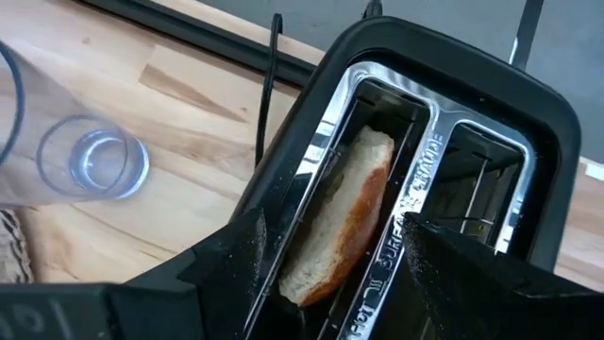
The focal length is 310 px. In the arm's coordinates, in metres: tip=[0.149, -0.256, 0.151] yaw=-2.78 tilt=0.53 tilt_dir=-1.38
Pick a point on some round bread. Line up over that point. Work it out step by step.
Round bread: pixel (342, 219)
Going straight down, the gripper lands at: (327, 223)
Offset right in the picture ≈ 0.006 m
Offset up in the picture ≈ 0.001 m
Picture right, in the arm's axes = (cos(yaw), sin(yaw)) = (cos(-2.78), sin(-2.78)) = (-0.935, -0.354)
Picture up, in the arm's axes = (-sin(yaw), cos(yaw)) = (0.354, -0.935)
Move = offset right · picture right + offset up · picture up = 0.006 · (-0.935, -0.354) + 0.001 · (0.354, -0.935) = (-0.005, -0.003) m
New position = tip + move = (0.149, -0.256) + (-0.005, -0.003) = (0.144, -0.259) m
Distance to move = √((-0.005)² + (-0.003)²) = 0.006 m
Lined up to begin with (within 0.02 m)? 0.006 < 0.02, so yes
